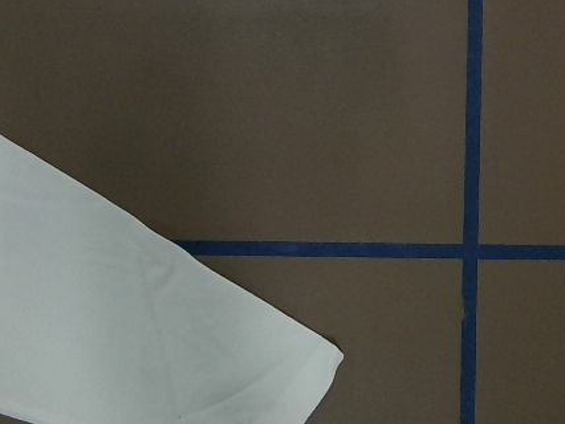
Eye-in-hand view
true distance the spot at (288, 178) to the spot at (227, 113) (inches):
2.3
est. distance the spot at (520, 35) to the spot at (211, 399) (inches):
12.5
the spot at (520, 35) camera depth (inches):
16.2
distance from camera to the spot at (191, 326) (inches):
16.0
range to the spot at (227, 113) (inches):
16.1
